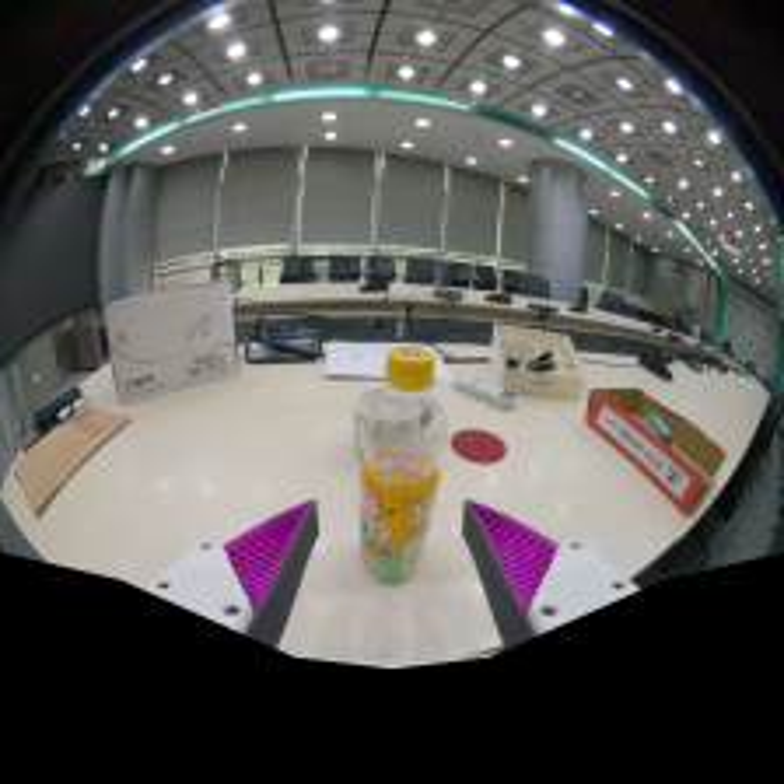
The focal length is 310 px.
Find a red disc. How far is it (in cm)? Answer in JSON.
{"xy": [470, 446], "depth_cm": 46.5}
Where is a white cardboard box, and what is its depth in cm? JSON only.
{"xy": [173, 337], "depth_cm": 51.9}
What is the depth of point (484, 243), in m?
5.602
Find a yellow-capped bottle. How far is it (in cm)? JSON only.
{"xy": [404, 435], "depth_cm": 18.5}
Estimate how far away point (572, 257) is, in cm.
361.1
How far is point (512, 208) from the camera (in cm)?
535.5
